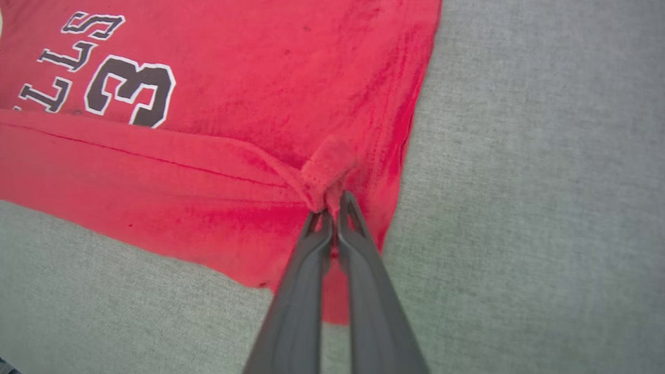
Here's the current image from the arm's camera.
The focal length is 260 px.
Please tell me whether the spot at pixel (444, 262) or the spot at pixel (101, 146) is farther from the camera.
The spot at pixel (101, 146)
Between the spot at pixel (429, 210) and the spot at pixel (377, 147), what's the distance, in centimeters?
3.9 cm
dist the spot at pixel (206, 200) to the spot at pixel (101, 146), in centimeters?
8.1 cm
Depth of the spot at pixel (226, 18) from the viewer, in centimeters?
16.3 cm
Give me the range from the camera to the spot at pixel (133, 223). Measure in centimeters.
14.8 cm
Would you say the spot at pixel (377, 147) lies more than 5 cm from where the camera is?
Yes
